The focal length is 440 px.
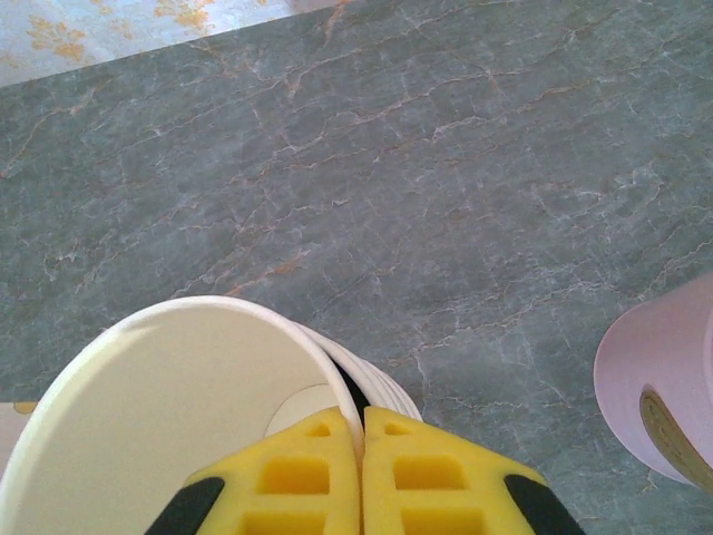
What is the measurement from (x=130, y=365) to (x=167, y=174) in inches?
12.68

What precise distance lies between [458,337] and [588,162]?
6.03 inches

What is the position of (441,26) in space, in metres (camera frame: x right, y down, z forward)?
(0.068, -0.201, 0.366)

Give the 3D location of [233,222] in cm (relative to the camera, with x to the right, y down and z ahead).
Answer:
(-10.5, -3.4, 35.9)

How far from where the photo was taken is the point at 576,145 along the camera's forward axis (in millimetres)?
308

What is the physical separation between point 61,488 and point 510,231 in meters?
0.276

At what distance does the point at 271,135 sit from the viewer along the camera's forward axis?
0.376 m

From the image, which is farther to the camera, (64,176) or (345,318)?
(64,176)

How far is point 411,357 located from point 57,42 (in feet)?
1.525

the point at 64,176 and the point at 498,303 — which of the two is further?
the point at 64,176

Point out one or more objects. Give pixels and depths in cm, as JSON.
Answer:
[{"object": "pink cup", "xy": [668, 390], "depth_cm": 16.4}, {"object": "top cup", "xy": [166, 412], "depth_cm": 12.3}]

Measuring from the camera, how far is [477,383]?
0.279 metres

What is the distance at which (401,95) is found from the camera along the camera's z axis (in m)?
0.355

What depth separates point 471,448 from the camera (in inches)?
2.82

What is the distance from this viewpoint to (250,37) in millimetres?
416

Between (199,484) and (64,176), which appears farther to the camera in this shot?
(64,176)

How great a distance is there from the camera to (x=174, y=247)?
0.366 meters

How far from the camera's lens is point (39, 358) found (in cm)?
36.7
